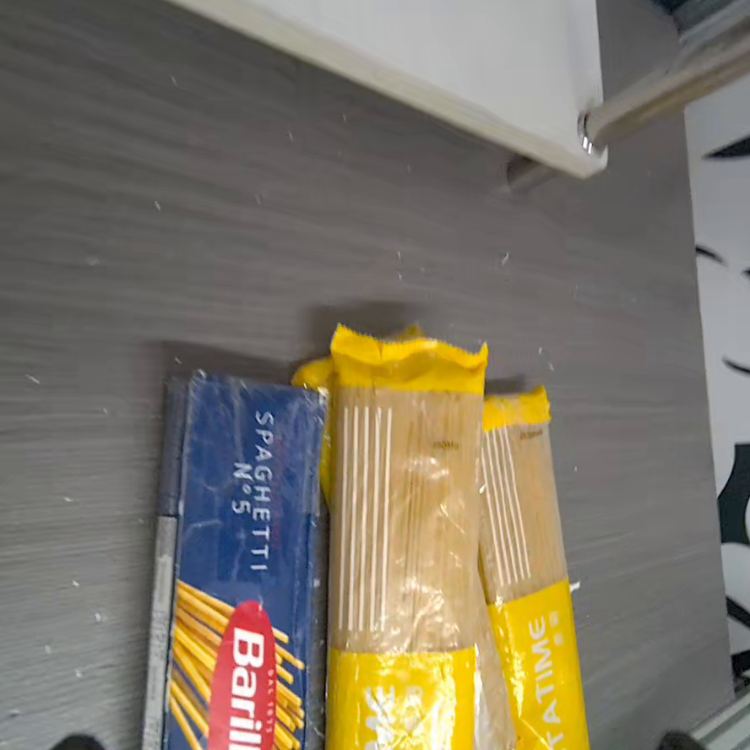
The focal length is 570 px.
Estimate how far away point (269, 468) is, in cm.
25.7
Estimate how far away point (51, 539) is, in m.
0.239
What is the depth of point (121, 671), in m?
0.251
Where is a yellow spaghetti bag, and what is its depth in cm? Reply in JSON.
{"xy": [527, 571], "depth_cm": 38.8}
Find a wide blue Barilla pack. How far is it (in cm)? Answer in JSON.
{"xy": [240, 497], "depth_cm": 24.7}
